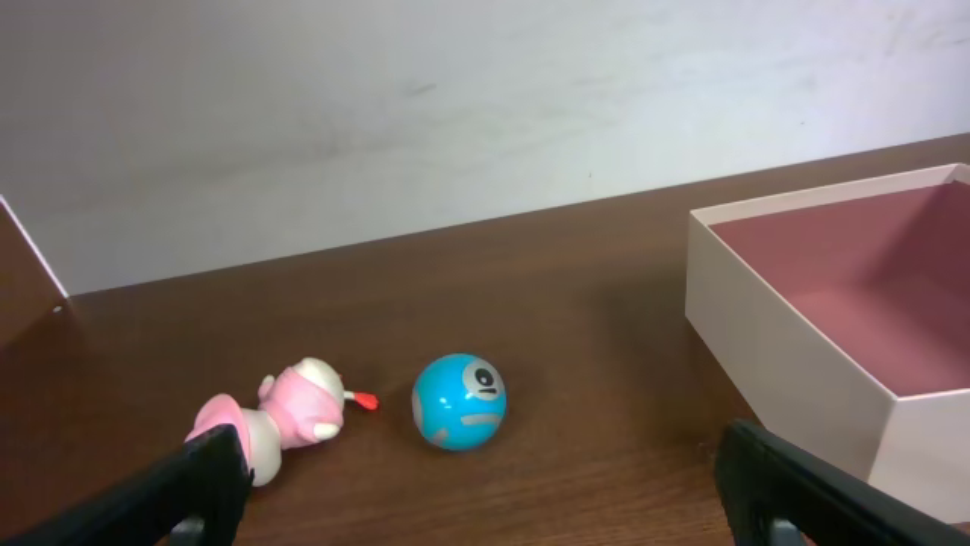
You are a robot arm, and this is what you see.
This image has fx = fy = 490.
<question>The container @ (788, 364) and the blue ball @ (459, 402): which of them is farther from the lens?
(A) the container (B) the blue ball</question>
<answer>(B)</answer>
